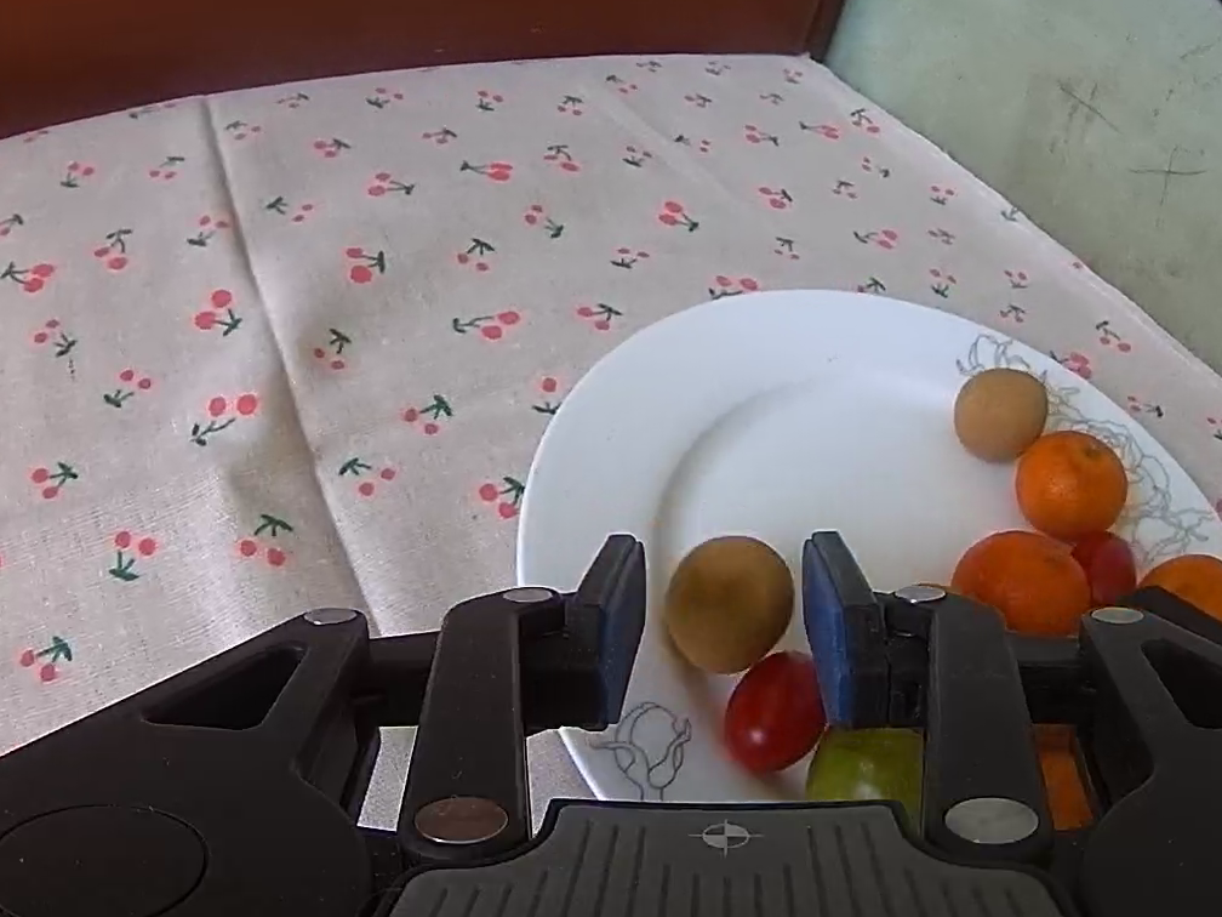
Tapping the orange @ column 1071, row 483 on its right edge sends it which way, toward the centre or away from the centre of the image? toward the centre
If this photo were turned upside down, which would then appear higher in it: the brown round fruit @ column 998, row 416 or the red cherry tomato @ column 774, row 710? the red cherry tomato
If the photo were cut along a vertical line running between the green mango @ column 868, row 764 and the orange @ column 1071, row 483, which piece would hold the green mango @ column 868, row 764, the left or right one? left
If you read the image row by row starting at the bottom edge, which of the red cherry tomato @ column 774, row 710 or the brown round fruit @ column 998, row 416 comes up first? the red cherry tomato
